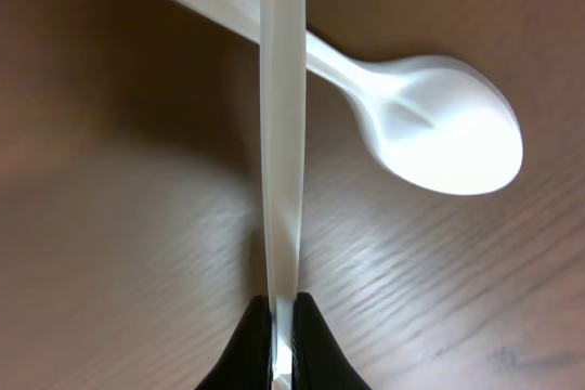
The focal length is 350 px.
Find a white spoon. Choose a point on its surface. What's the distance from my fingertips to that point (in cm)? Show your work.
Where the fingertips would meet: at (273, 322), depth ≈ 9.5 cm
White spoon: at (434, 114), depth ≈ 11.6 cm
Forward = object depth - fingertip depth = 11.6 - 9.5 = 2.1 cm
Right of the fingertips ≈ 5.3 cm
Down from the fingertips ≈ -6.1 cm
Distance = √(forward² + right² + down²) = √(2.1² + 5.3² + (-6.1)²) = 8.3 cm
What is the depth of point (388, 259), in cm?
14.3
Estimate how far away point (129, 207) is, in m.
0.13
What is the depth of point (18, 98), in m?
0.11
